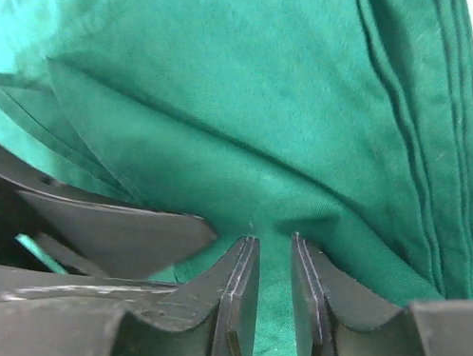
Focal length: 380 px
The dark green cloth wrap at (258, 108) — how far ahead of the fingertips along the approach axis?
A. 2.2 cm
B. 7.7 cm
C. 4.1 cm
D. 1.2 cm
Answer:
C
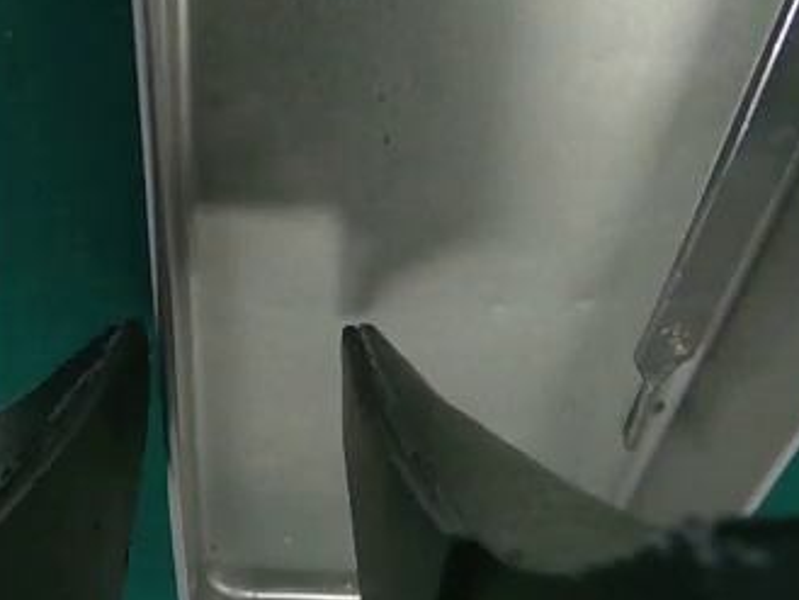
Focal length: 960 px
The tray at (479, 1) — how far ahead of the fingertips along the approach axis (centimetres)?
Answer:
1.7 cm
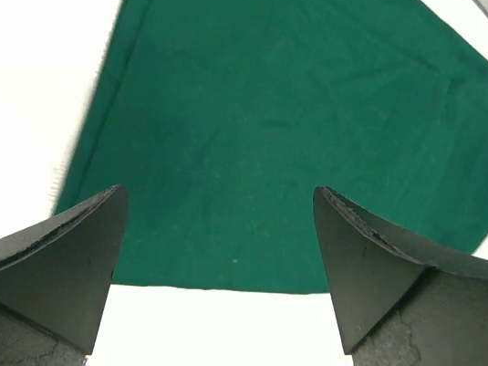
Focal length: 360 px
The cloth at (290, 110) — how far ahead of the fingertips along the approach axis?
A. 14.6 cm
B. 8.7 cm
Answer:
A
